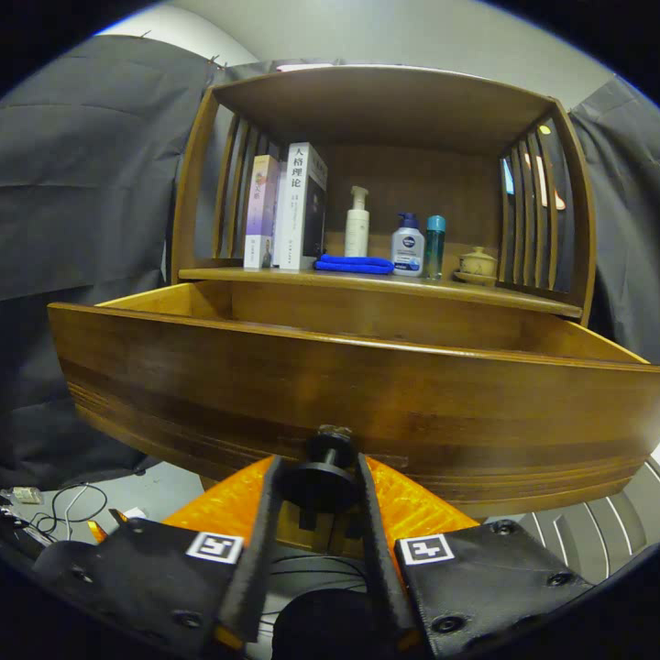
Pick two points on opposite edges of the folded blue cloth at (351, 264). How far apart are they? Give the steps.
True size ≈ 13.8 cm
Opposite edges: (314, 263), (394, 267)
Apparent size = √((394 - 314)² + (267 - 263)²) = 80 px
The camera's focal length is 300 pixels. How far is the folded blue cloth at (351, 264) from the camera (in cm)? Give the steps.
Distance = focal length × true size / apparent size = 300 × 13.8 / 80 = 51.8 cm
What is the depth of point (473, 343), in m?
0.427
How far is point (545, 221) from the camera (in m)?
0.359
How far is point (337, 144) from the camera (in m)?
0.575
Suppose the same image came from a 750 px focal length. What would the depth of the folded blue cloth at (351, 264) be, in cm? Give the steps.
Distance = focal length × true size / apparent size = 750 × 13.8 / 80 = 129.4 cm
